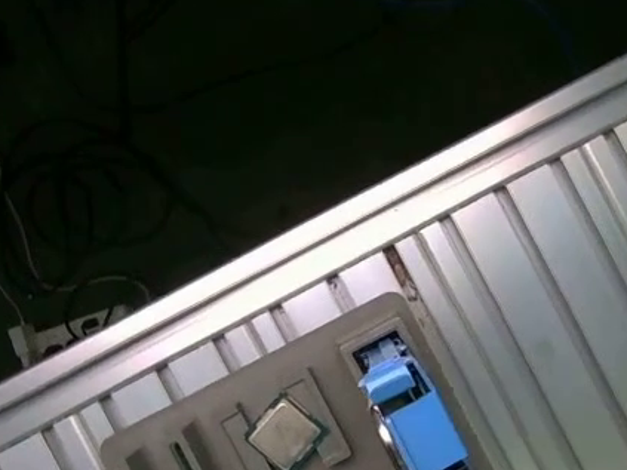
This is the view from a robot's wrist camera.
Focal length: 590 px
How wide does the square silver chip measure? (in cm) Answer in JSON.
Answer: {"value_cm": 3.7}
